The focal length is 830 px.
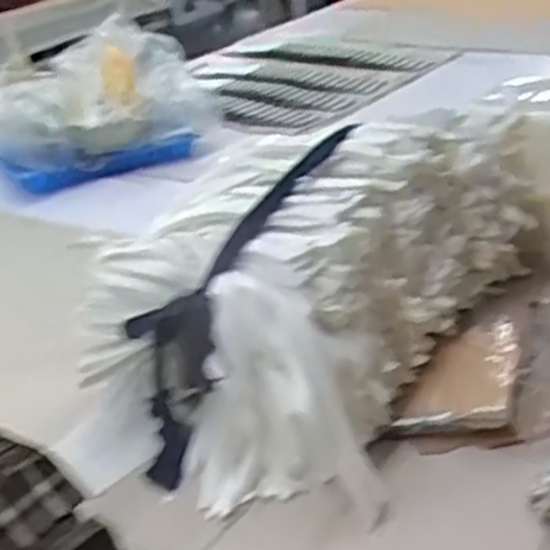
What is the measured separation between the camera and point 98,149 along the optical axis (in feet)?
3.977

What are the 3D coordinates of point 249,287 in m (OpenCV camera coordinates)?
(-0.017, 0.009, 0.584)

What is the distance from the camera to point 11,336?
710 millimetres

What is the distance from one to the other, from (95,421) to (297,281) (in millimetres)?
208

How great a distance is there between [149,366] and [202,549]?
0.158 m

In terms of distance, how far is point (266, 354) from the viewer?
1.863 feet

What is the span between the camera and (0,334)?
71.1cm

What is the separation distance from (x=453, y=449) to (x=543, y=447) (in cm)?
6.3

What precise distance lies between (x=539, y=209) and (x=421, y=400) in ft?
0.739

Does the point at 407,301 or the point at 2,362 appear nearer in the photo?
the point at 407,301

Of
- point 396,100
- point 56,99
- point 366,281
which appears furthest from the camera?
point 396,100

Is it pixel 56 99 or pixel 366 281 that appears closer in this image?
pixel 366 281

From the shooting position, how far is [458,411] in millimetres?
582

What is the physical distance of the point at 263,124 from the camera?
1366 millimetres

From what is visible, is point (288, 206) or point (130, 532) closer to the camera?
point (130, 532)

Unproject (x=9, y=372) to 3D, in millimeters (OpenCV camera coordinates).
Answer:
(-226, 83, 711)

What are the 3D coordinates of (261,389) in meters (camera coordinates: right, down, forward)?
(-0.009, 0.078, 0.567)

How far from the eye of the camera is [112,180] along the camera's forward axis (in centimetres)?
123.6

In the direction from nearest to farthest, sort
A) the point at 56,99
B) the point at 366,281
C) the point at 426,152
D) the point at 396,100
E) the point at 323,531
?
the point at 323,531
the point at 366,281
the point at 426,152
the point at 56,99
the point at 396,100

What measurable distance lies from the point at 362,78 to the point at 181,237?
1.023 meters

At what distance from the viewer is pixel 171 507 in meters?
0.570

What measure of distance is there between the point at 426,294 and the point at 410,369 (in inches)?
2.38

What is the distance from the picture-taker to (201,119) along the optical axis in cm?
136.3
